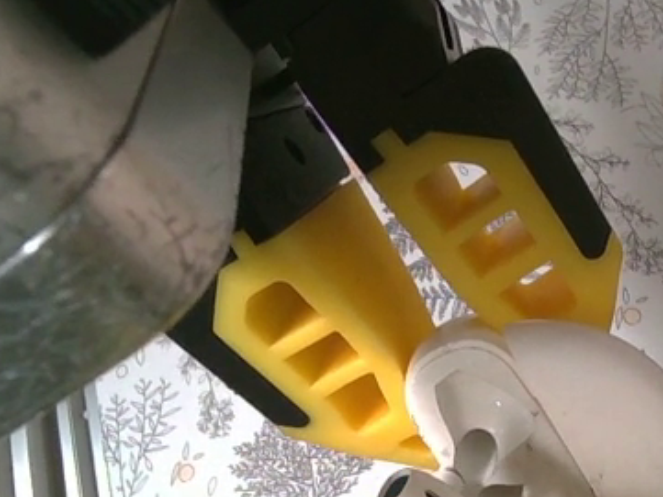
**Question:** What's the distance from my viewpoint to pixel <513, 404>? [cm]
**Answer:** 11.0

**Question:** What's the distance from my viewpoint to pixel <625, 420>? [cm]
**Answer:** 9.1

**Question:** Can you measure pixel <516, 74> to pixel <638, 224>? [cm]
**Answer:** 24.0

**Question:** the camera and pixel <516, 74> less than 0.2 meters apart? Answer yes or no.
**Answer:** Yes.

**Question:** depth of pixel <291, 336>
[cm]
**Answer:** 11.5

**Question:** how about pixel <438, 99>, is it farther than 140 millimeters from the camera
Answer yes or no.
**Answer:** No.

